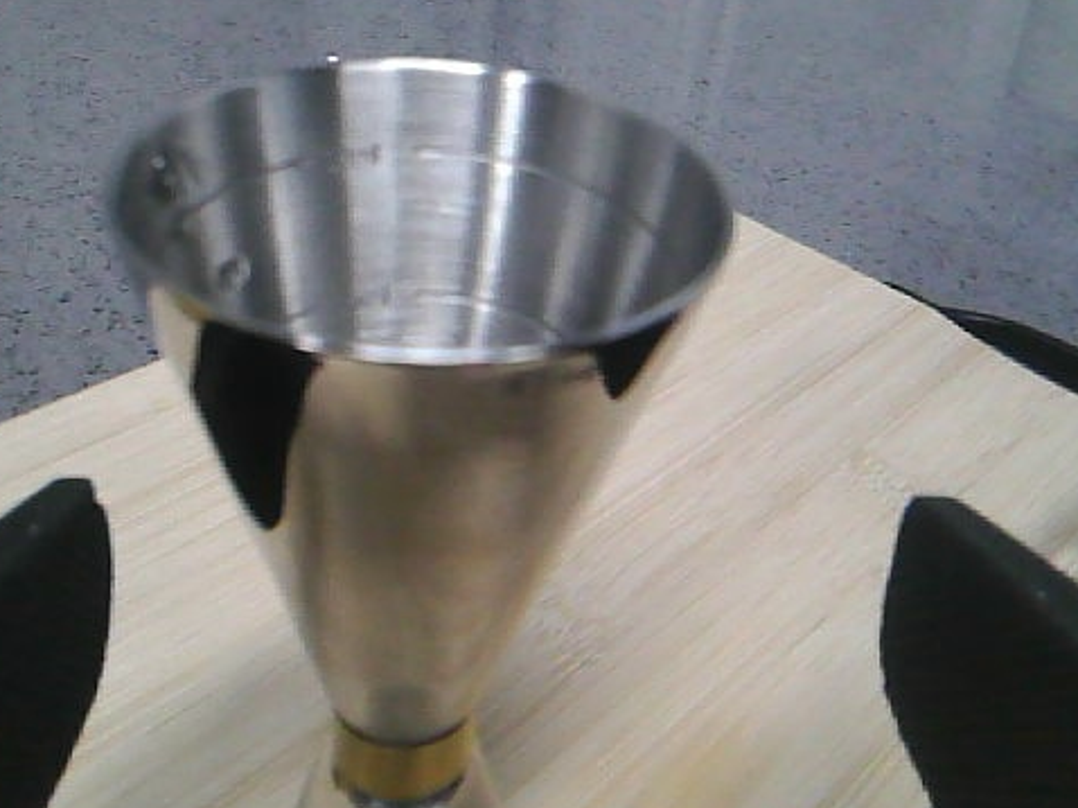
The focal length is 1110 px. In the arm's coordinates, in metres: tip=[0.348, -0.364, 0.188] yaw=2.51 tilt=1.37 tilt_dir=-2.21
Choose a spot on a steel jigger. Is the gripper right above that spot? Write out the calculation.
Steel jigger: at (420, 271)
Going straight down, the gripper lands at: (504, 564)
Error right in the picture ≈ -0.011 m
Error up in the picture ≈ 0.005 m
Picture right, in the arm's axes = (cos(yaw), sin(yaw)) = (cos(2.51), sin(2.51)) = (-0.807, 0.590)
Picture up, in the arm's axes = (-sin(yaw), cos(yaw)) = (-0.590, -0.807)
Move = error right · picture right + error up · picture up = -0.011 · (-0.807, 0.590) + 0.005 · (-0.590, -0.807) = (0.006, -0.011) m
Goal = tip + move = (0.348, -0.364) + (0.006, -0.011) = (0.354, -0.375) m
Length of the move = √(0.006² + (-0.011)²) = 0.013 m
Lined up (within 0.02 m)? 0.013 < 0.02, so yes
